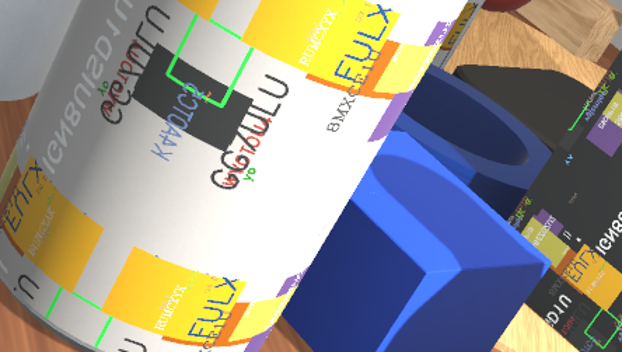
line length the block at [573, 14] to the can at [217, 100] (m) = 0.655
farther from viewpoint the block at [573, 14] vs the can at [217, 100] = block
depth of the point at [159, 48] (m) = 0.214
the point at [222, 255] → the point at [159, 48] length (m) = 0.046
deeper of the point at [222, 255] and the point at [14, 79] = point at [14, 79]
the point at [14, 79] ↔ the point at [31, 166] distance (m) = 0.084
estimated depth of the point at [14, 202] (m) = 0.241
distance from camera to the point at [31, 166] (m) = 0.238
